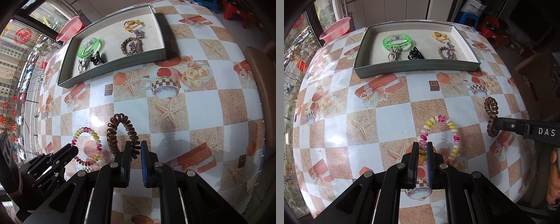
Give me the depth of the spot at pixel [205, 49]. Answer: It's 15.1cm away.
Work out which of the spot at pixel [118, 206] and the spot at pixel [146, 154] is closer to the camera. Answer: I'd say the spot at pixel [146, 154].
If you stretched a string from the spot at pixel [72, 95] straight to the spot at pixel [188, 154], how long would it be? Answer: Just about 30.5cm.
